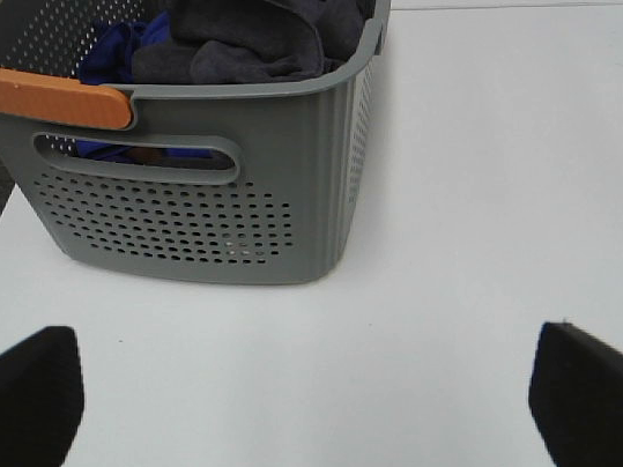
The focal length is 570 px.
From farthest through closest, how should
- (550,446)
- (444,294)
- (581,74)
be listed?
(581,74)
(444,294)
(550,446)

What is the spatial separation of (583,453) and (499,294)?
33.3 cm

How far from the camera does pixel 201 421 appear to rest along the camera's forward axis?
1.214 feet

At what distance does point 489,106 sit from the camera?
565 millimetres

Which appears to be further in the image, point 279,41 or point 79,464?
point 279,41

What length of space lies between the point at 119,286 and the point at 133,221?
8.0 centimetres

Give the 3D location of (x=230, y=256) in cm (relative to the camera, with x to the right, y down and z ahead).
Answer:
(-5.7, 1.6, 40.2)

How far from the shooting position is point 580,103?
56.4 centimetres

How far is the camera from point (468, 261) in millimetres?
445

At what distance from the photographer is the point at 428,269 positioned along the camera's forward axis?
44.1 centimetres

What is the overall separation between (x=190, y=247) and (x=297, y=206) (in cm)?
8.9

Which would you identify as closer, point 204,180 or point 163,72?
point 204,180

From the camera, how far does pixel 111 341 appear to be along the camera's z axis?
16.07 inches

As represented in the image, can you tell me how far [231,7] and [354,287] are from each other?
0.24m

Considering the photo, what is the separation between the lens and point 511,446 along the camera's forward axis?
35.5 centimetres

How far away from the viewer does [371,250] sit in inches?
17.89

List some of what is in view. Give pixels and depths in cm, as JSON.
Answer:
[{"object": "blue cloth", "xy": [115, 50], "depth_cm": 50.8}, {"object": "orange handle", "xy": [38, 93], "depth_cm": 29.1}, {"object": "towel", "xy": [254, 19], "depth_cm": 44.6}, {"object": "grey perforated basket", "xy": [200, 210], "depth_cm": 36.2}]

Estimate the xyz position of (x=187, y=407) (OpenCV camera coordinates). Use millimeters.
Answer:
(-81, 113, 376)
